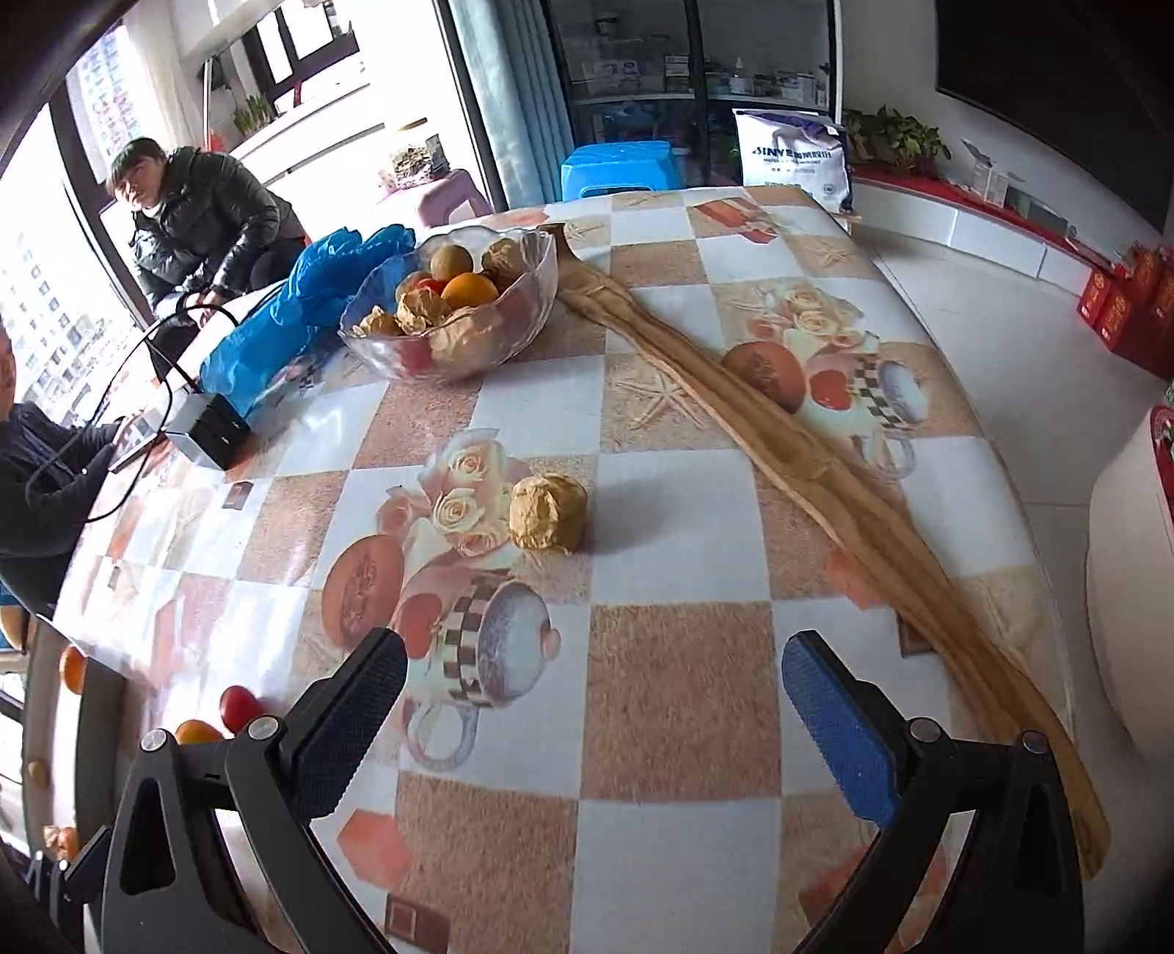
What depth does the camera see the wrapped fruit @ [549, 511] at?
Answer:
Estimated at 5.8 in.
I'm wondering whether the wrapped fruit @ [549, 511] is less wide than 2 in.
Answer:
yes
